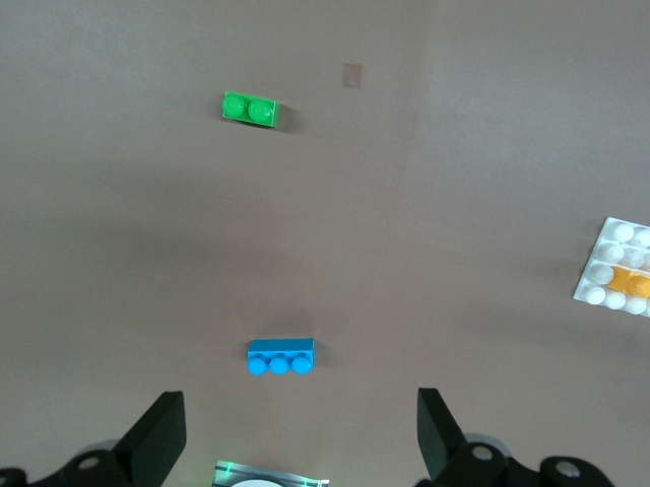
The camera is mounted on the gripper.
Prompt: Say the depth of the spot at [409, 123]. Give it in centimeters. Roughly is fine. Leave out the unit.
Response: 52

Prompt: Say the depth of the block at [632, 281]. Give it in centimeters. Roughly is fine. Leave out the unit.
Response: 56

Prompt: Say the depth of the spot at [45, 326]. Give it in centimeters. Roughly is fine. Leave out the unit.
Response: 61

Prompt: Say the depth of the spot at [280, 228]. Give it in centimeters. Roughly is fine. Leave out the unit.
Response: 56

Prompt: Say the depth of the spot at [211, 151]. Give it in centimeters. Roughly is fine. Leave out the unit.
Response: 53

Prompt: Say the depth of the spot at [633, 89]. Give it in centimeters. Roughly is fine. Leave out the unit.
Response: 50

